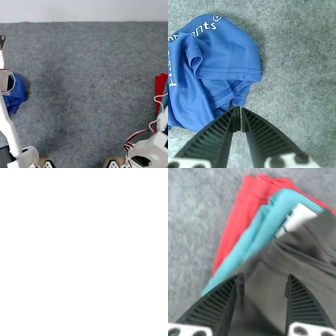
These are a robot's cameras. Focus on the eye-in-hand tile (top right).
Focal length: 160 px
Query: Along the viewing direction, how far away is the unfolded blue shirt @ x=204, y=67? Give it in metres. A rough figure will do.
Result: Roughly 0.21 metres.
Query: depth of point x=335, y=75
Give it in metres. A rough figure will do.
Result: It's about 0.24 metres away.
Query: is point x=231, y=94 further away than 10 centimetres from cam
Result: yes
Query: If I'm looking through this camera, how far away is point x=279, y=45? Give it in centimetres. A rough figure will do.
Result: It's 25 centimetres away.
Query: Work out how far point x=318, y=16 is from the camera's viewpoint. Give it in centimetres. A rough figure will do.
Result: Estimated at 24 centimetres.
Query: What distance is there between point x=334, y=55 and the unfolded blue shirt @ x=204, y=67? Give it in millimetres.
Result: Close to 192 millimetres.
